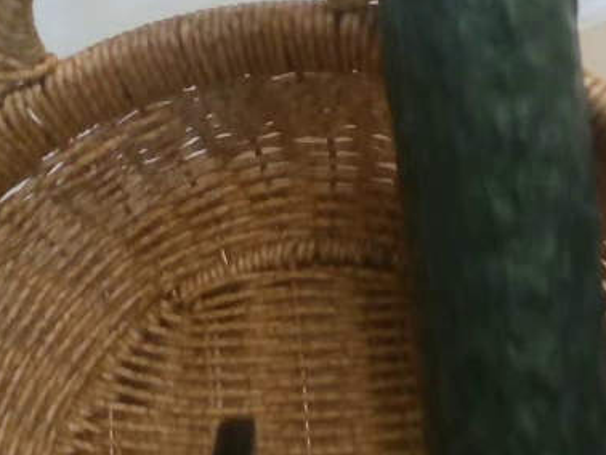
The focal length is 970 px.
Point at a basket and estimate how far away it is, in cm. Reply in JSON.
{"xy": [148, 252], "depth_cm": 29.8}
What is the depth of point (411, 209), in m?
0.196
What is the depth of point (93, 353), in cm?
30.0
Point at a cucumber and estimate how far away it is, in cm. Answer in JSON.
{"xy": [478, 0], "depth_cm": 17.8}
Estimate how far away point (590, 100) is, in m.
0.205
